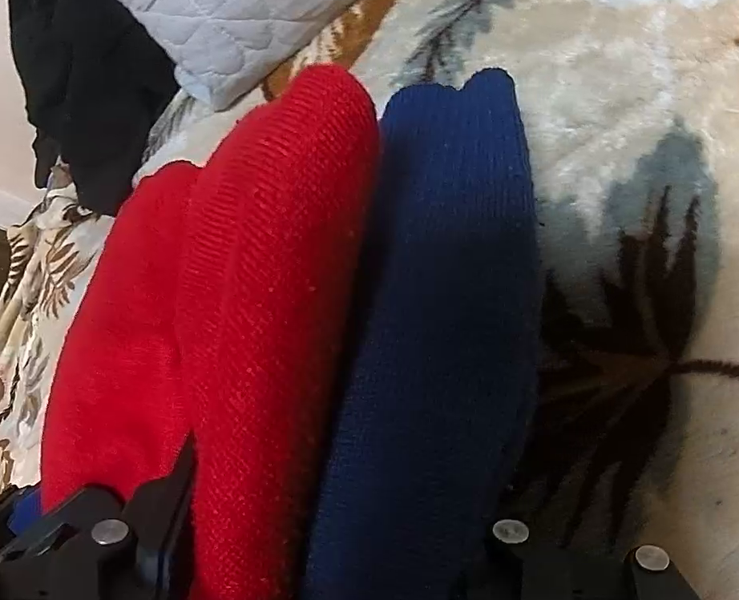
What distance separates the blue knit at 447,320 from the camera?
8.2 centimetres.
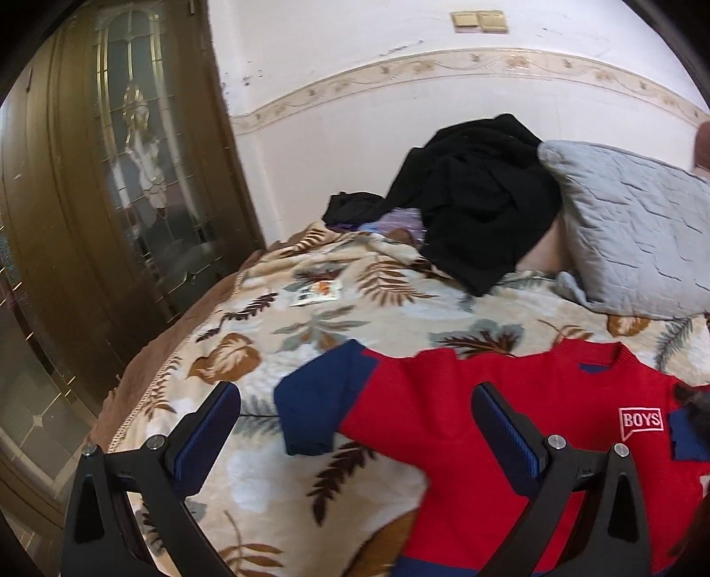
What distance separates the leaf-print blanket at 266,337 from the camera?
47.0 centimetres.
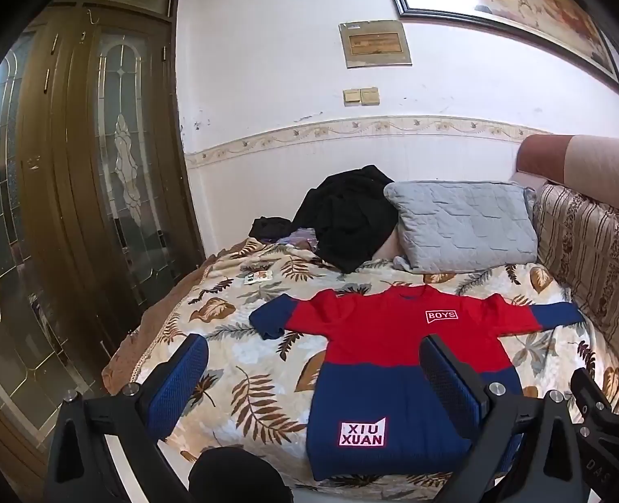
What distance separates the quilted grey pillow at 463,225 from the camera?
74.7 centimetres.
